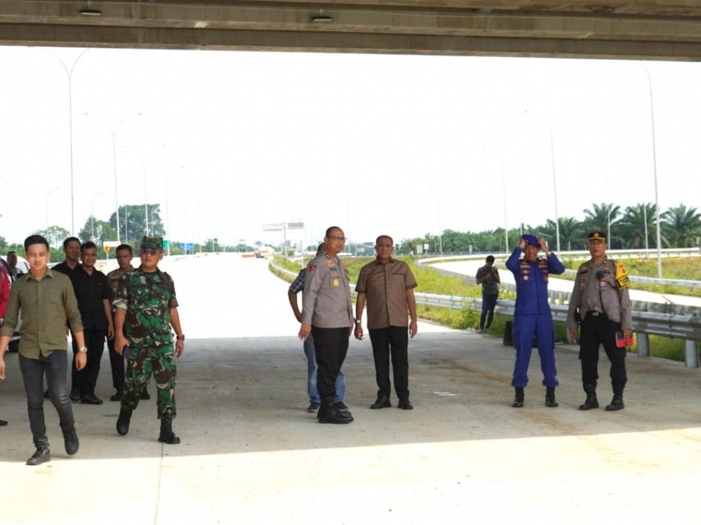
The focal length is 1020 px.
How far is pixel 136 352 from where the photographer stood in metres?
9.14

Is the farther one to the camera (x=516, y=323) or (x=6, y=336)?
(x=516, y=323)

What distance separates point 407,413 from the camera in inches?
437

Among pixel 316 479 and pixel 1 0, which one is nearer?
pixel 316 479

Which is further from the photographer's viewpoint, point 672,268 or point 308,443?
point 672,268

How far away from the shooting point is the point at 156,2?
50.1 feet

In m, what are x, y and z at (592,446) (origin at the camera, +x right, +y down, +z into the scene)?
(2.11, 1.61, 8.93)

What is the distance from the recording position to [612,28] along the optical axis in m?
17.2

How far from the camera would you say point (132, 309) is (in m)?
9.17

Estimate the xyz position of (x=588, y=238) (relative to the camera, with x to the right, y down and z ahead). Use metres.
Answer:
(2.71, -0.27, 11.64)

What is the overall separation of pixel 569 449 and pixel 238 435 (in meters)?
3.10

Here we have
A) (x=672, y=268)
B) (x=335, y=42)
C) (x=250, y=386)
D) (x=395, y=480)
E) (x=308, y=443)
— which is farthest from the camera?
(x=672, y=268)

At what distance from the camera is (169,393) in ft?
29.9

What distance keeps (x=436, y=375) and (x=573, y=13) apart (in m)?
6.50

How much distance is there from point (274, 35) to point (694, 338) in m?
8.44

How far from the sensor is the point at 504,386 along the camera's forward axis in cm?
1343

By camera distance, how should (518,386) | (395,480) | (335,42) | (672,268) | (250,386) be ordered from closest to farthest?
(395,480), (518,386), (250,386), (335,42), (672,268)

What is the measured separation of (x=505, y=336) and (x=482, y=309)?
10.9 feet

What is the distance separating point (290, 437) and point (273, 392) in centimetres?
354

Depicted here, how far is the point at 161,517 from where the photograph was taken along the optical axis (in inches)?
264

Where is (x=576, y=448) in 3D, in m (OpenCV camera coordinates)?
(1.95, 1.61, 8.84)

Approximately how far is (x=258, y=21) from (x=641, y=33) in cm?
659

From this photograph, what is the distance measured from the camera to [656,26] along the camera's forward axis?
17445 millimetres
